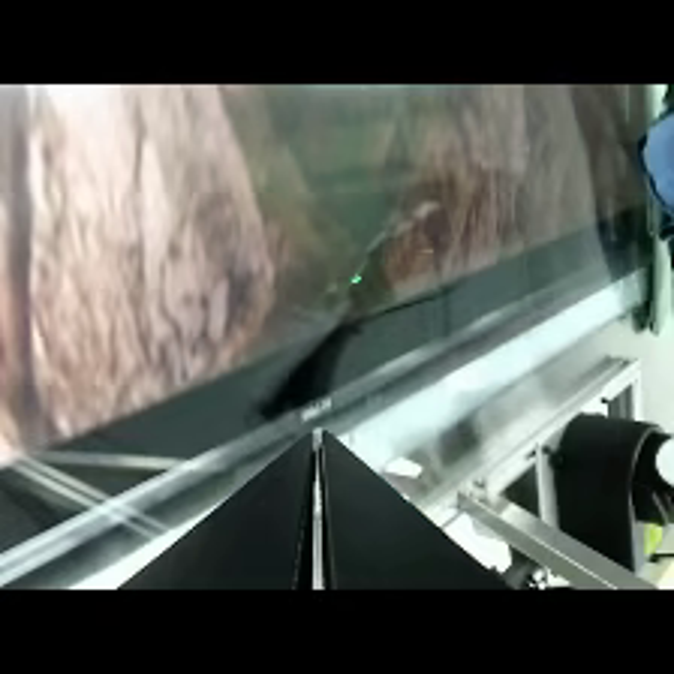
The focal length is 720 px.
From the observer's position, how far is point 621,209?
2.652 feet

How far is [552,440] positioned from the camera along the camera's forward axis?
66.6 centimetres

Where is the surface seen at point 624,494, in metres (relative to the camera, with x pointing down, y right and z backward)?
(0.127, 0.268, -0.623)

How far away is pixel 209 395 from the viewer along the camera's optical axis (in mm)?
441

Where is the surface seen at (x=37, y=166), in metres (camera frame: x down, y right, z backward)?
(-0.088, -0.134, -0.351)

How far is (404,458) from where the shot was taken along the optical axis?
0.548 m

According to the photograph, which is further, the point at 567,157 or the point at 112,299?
the point at 567,157

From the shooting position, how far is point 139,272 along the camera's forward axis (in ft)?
1.303

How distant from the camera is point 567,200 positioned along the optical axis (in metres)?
0.722

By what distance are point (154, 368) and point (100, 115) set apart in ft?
0.455

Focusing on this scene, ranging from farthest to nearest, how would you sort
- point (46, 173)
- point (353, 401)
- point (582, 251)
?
1. point (582, 251)
2. point (353, 401)
3. point (46, 173)

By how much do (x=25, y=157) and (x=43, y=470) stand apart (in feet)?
0.515

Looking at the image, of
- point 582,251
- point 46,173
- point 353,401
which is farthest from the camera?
point 582,251

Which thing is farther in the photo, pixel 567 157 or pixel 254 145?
pixel 567 157

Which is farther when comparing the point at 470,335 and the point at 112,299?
the point at 470,335

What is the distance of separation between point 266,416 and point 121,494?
110mm

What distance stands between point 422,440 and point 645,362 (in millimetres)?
467

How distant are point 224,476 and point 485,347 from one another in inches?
11.20

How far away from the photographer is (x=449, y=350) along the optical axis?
1.993ft

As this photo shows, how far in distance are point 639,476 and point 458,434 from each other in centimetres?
17.0

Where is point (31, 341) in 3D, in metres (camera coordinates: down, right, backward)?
(-0.003, -0.141, -0.361)

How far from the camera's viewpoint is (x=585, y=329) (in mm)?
743

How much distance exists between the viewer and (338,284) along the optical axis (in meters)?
0.509
